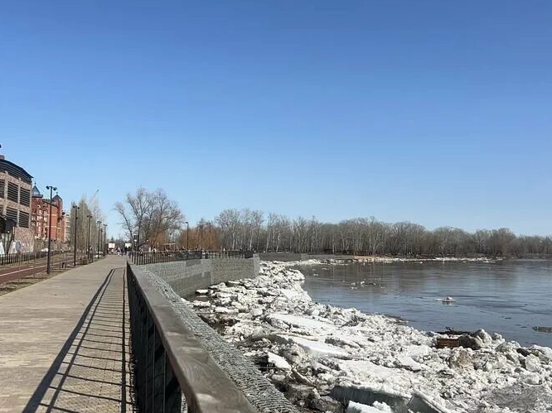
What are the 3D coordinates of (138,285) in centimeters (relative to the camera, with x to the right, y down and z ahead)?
(-182, 105, 747)

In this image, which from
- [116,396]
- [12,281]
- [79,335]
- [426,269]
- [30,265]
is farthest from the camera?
[426,269]

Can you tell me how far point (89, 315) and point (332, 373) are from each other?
6.15 meters

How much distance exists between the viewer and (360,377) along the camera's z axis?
39.4 ft

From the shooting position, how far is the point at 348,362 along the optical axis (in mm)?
13454

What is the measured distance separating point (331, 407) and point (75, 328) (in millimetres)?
5583

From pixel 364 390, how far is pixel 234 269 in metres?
41.0

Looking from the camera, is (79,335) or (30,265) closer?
(79,335)

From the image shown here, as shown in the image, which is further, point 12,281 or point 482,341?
point 12,281

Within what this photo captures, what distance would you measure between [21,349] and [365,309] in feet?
76.4

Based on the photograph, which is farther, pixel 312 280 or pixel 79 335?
pixel 312 280

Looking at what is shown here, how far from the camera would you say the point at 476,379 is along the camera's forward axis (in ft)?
42.9

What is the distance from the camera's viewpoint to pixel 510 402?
11.3 m

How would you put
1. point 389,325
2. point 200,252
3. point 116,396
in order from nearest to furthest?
point 116,396, point 389,325, point 200,252

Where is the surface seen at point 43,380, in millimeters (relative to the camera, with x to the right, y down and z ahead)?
(-2961, 2217, 7180)

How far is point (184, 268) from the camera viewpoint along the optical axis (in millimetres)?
34026

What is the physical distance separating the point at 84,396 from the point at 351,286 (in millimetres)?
42163

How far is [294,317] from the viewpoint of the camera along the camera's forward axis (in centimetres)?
2197

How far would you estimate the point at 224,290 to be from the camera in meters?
37.1

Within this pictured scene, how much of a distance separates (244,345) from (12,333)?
22.4ft

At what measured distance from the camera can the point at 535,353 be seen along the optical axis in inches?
642

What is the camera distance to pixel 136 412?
6033 mm

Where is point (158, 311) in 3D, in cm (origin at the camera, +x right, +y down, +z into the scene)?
(-91, 82, 442)
